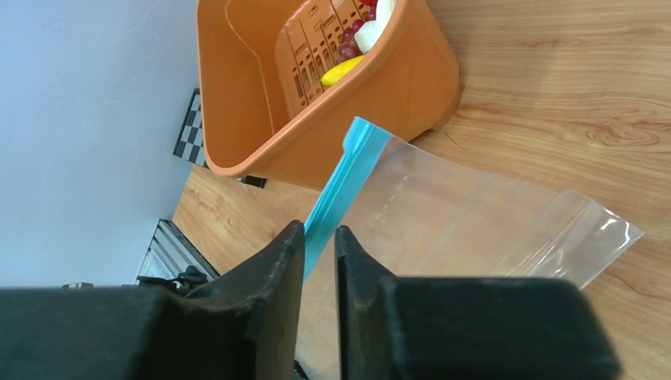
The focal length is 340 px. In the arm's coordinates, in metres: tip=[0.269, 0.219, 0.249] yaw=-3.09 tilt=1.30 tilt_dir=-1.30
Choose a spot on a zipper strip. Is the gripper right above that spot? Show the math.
Zipper strip: at (340, 182)
Going straight down, the gripper lands at: (318, 229)
Gap right in the picture ≈ 0.013 m
Gap up in the picture ≈ 0.018 m
Picture right, in the arm's axes = (cos(yaw), sin(yaw)) = (cos(-3.09), sin(-3.09)) = (-0.999, -0.052)
Picture up, in the arm's axes = (-sin(yaw), cos(yaw)) = (0.052, -0.999)
Move = gap right × picture right + gap up × picture up = 0.013 × (-0.999, -0.052) + 0.018 × (0.052, -0.999) = (-0.012, -0.019) m
Target = tip + move = (0.269, 0.219) + (-0.012, -0.019) = (0.257, 0.200) m
Distance to move = √((-0.012)² + (-0.019)²) = 0.022 m
Lined up (within 0.02 m)? 0.022 ≥ 0.02, so no
